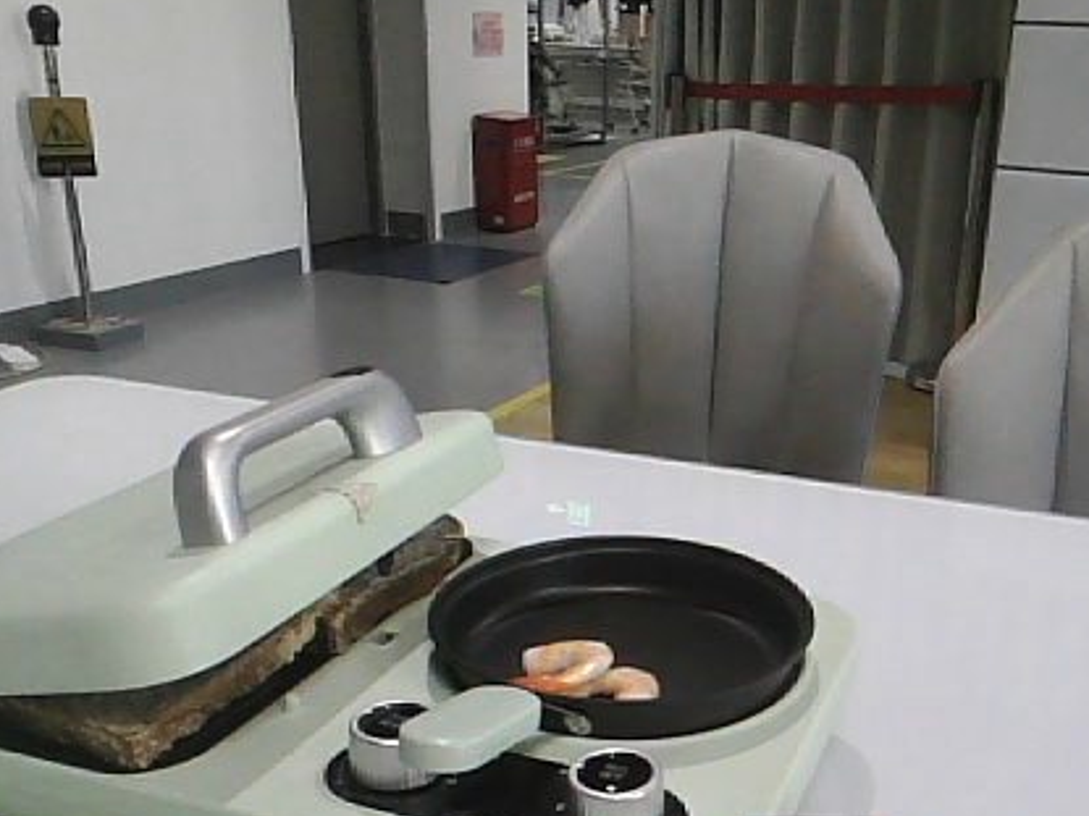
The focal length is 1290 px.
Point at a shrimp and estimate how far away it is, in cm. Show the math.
Location: (568, 667)
Edges: (526, 667), (610, 667)
Size in the image = 610 - 526 = 84 px
Real size: about 3.6 cm
Depth = focal length * real size / size in the image = 1290 * 3.6 / 84 = 55.3 cm
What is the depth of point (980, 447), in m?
1.269
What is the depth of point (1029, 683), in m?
0.665
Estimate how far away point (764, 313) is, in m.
1.793
